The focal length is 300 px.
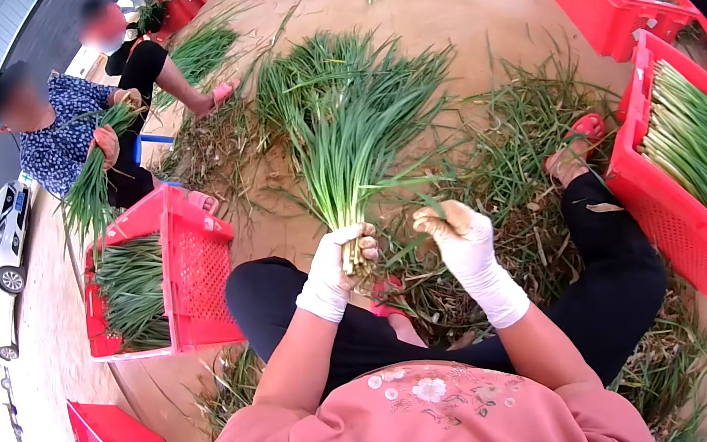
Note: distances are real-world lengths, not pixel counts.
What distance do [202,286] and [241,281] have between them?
33.7 centimetres

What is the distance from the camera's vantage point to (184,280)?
67.8 cm

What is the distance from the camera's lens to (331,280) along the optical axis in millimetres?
401

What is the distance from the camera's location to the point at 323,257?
0.413 metres

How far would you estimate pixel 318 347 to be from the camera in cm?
37.7

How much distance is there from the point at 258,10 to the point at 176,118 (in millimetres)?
738

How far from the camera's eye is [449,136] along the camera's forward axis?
30.52 inches

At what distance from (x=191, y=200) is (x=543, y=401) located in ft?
3.562

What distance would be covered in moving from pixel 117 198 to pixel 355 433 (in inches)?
31.85

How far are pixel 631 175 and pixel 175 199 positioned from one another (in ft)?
3.249

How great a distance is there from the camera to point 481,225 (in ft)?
0.994

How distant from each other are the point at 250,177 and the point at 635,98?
106.4 cm

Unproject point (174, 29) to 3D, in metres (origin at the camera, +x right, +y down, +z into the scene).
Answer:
(-1.386, -1.404, 1.628)

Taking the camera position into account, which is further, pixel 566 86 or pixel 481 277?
pixel 566 86

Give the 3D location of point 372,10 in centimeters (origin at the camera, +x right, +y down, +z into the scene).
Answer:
(5.9, -86.1, 102.2)

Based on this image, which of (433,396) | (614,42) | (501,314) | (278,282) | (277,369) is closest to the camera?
(433,396)

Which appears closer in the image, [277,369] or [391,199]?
[277,369]

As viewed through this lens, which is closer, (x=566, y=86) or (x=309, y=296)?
(x=309, y=296)

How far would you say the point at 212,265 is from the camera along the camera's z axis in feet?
2.641

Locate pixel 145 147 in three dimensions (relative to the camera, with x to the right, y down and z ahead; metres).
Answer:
(-1.155, -0.388, 1.343)

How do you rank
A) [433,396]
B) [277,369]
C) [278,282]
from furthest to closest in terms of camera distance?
[278,282], [277,369], [433,396]

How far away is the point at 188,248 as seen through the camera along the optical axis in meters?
0.733

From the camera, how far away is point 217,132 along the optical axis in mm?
1065
